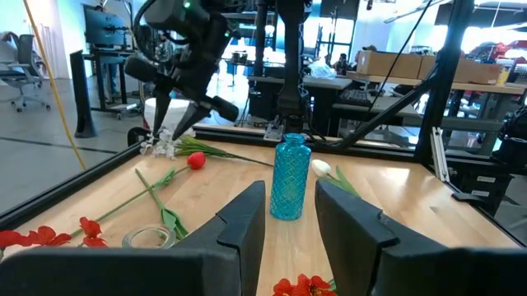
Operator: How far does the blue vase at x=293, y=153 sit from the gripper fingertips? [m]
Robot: 0.284 m
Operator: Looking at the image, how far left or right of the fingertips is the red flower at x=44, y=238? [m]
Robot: left: 0.212 m
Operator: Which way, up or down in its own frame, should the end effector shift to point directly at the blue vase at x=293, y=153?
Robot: down
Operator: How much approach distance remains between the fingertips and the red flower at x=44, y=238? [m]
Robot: 0.102 m
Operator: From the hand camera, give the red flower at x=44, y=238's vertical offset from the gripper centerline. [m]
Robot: down: 0.102 m
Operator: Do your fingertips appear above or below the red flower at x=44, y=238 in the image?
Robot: above
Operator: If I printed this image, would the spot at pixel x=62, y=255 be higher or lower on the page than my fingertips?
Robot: lower
